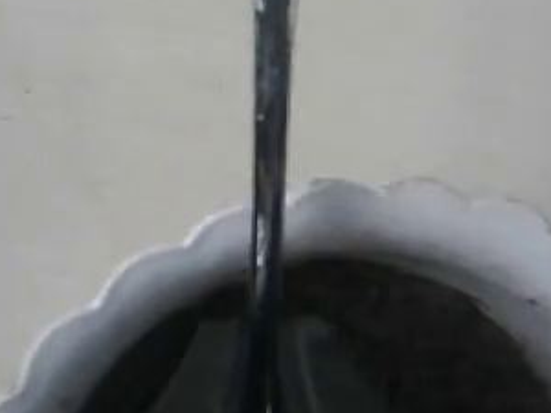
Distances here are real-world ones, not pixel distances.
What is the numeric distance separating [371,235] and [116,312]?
0.132 feet

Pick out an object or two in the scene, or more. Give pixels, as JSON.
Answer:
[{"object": "spoon handle", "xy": [272, 19]}]

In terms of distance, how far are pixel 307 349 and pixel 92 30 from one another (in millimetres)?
125

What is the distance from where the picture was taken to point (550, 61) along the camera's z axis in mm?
225

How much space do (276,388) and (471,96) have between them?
0.137 meters

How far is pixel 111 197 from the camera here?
20.9cm

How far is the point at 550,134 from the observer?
225 mm

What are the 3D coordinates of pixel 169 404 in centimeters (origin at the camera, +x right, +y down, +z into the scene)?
(-1.1, 2.0, 9.4)

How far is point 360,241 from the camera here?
0.142m

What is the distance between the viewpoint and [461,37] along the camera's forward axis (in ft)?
0.724

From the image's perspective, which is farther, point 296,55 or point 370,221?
point 296,55

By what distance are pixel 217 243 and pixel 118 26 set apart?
0.320 feet

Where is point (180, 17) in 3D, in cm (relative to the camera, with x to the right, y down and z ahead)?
(-2.2, -4.5, 21.1)

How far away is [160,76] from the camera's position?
21.0 centimetres

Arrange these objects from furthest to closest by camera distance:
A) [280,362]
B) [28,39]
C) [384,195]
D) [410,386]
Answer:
[28,39] → [410,386] → [384,195] → [280,362]

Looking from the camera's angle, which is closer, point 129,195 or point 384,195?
point 384,195

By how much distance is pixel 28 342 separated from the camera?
0.676 ft

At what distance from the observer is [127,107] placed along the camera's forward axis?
20.9 cm
